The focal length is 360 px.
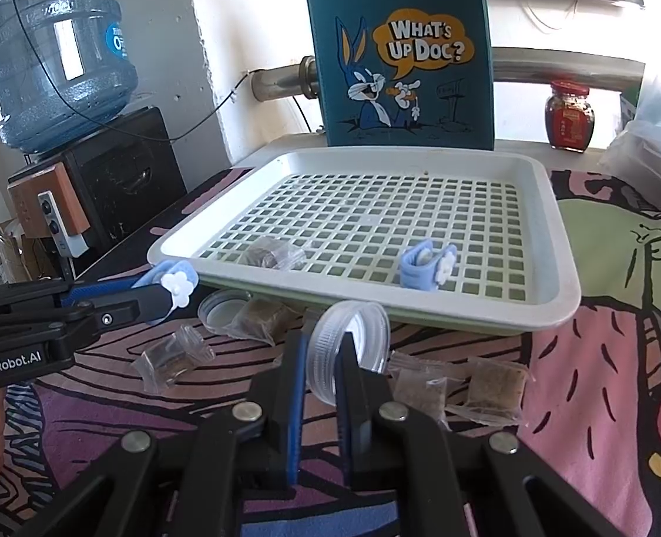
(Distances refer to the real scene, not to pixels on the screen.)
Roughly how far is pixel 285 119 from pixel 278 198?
1.378 ft

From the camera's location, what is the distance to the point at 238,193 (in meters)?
0.37

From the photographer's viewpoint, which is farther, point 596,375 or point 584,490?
point 596,375

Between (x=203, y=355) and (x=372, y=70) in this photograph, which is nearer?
(x=203, y=355)

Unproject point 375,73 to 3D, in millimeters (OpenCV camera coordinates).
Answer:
(67, -280, 463)

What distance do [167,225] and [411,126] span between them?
359 mm

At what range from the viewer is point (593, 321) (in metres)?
0.19

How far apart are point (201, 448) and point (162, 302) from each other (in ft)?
0.42

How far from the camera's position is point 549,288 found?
186 mm

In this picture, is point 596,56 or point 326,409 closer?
point 326,409

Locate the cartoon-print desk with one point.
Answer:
(647, 351)

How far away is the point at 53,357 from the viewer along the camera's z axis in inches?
4.27

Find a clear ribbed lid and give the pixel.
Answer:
[326, 345]

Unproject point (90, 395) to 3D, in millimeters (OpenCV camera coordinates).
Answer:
(-164, 91, 198)

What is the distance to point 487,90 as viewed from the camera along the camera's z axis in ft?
1.32

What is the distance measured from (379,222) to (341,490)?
22.2 centimetres

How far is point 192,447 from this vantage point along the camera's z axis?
0.07 metres

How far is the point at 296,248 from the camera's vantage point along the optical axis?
0.877ft

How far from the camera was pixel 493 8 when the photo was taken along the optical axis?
110.6 cm
